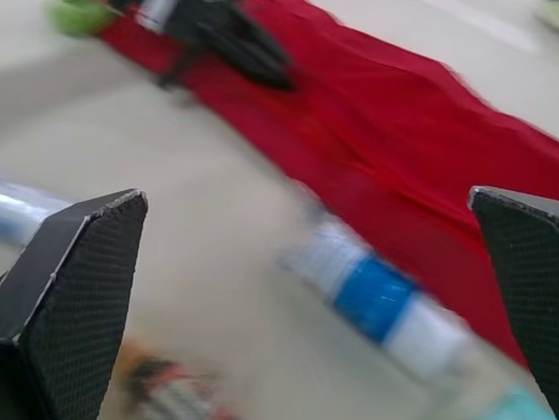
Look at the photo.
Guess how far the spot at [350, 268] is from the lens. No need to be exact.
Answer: 23 cm
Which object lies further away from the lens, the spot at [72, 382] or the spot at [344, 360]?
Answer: the spot at [344, 360]
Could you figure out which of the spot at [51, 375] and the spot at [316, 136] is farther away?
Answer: the spot at [316, 136]
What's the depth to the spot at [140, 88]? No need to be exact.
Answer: 36 cm
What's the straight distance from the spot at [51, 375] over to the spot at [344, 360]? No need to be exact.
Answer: 19 cm
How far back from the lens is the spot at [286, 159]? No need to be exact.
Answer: 31 cm
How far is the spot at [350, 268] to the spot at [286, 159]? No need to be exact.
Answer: 11 cm
